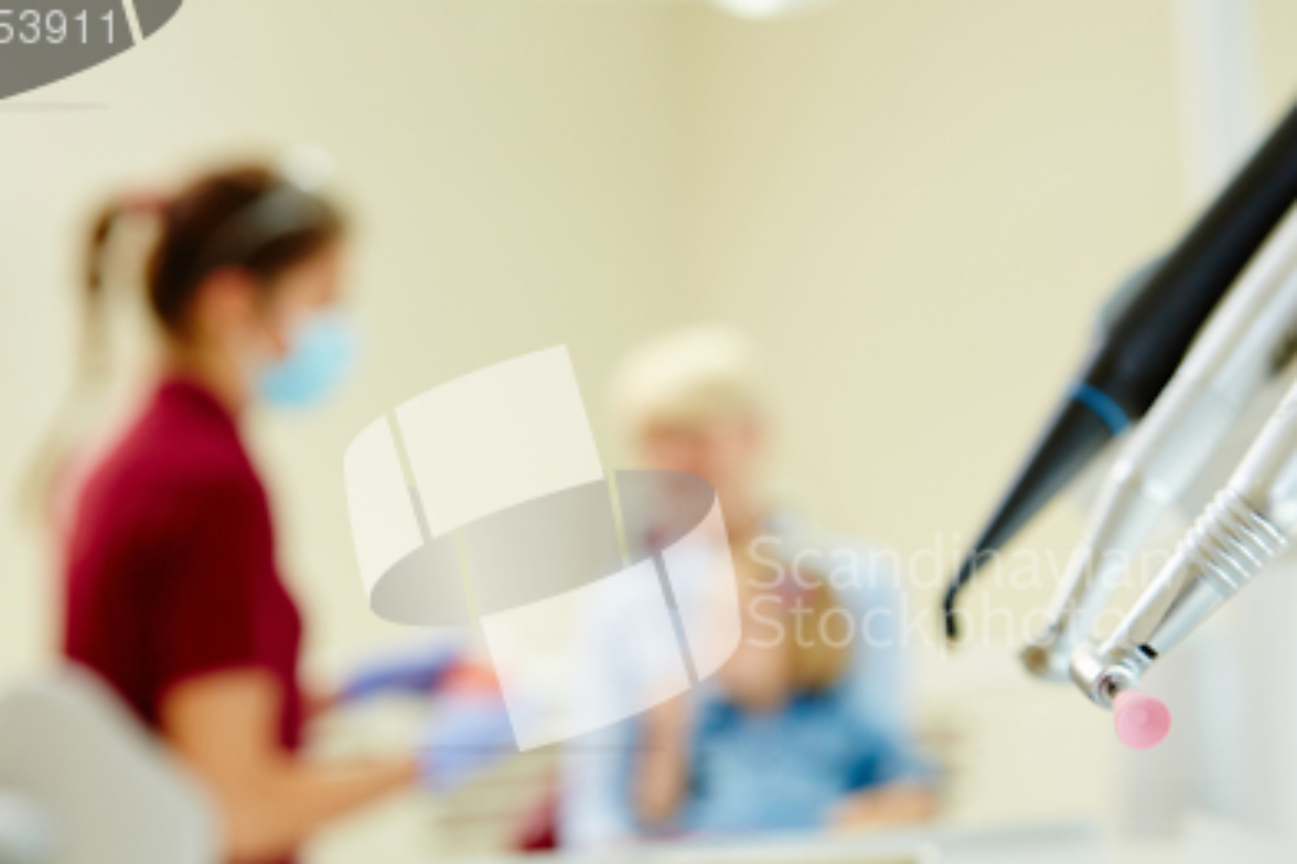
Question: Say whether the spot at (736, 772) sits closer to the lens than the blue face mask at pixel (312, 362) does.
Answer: no

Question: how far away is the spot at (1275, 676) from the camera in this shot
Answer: Roughly 0.90 metres from the viewpoint.

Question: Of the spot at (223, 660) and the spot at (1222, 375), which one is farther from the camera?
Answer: The spot at (223, 660) is further away.

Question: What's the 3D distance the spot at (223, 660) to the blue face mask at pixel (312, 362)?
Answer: 0.37 metres

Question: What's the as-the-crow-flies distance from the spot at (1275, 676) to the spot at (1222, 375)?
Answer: Roughly 0.39 metres in a straight line.

